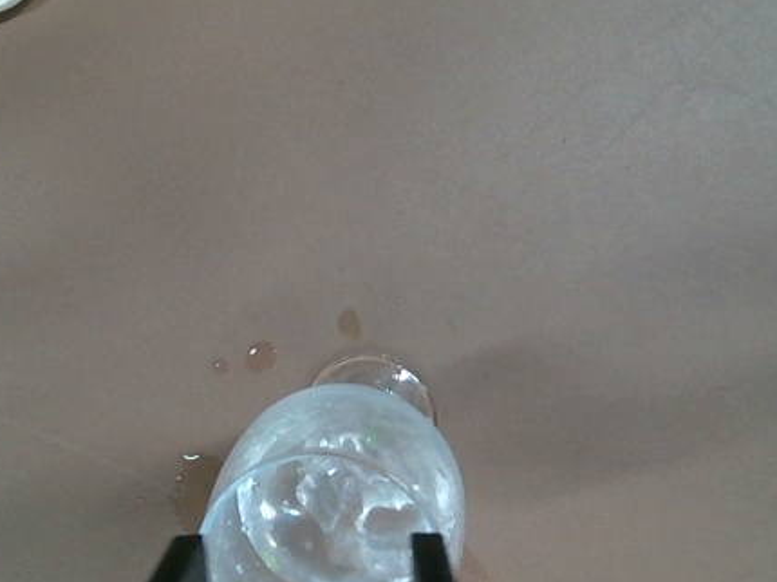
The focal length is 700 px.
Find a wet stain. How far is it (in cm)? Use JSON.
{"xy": [197, 474], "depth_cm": 37.7}
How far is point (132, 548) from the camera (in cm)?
38.3
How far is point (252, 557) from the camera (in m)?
0.201
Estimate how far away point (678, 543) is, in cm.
35.7
